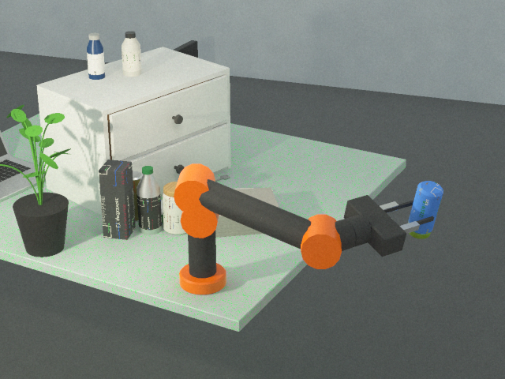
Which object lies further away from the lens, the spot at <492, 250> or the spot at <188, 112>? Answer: The spot at <492, 250> is the farther one.
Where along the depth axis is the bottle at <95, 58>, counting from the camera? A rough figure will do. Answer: Close to 3.0m.
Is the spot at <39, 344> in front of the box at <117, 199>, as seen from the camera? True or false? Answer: false
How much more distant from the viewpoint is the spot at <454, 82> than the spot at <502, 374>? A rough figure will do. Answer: My estimate is 2.4m.
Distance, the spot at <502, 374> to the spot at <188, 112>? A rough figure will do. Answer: About 1.5m apart.
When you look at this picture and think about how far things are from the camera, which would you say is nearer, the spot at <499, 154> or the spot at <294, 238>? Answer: The closer one is the spot at <294, 238>.
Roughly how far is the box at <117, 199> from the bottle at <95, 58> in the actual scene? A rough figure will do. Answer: About 0.5m, straight-line.
